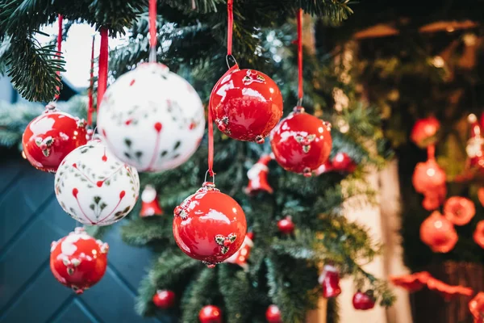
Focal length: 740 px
> Can you tell how far the red christmas bauble at <209, 225> is from the camera?
About 0.806 m
> depth of the hanging ornament at <301, 132>
About 0.955 m
> Find the depth of the white christmas bauble at <152, 119>.
About 0.676 m
> When you look at this photo, can you tell me which of the two, the spot at pixel <157, 118> or the spot at pixel <183, 33>, is positioned farther away from the camera that took it?
The spot at pixel <183, 33>
> Could you figure out which of the spot at pixel <93, 263> and the spot at pixel <238, 108> is farther away?
The spot at pixel <93, 263>
